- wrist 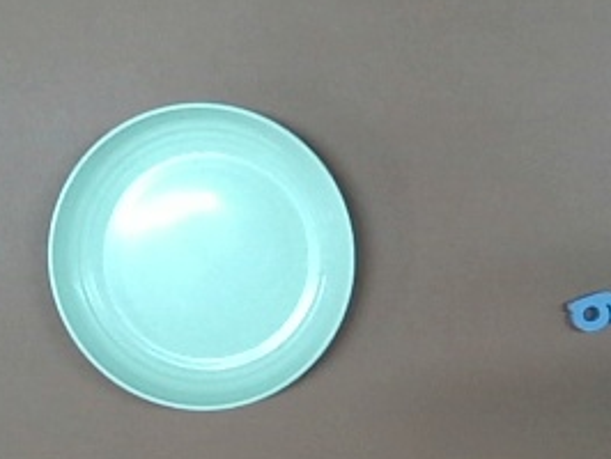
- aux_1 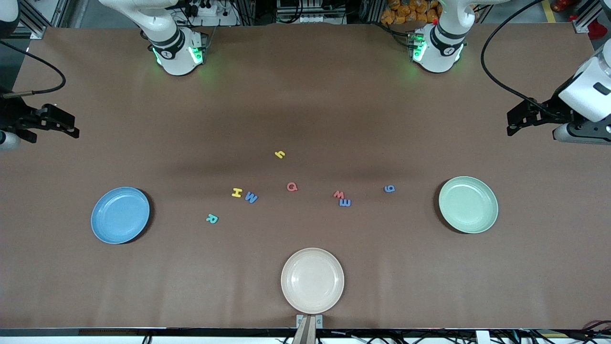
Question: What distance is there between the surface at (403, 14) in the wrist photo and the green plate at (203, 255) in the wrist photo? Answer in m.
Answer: 0.205 m

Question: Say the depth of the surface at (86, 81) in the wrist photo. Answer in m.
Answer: 0.601 m

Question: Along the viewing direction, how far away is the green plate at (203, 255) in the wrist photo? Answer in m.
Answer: 0.597 m

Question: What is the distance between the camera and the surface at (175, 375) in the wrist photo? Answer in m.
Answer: 0.593 m

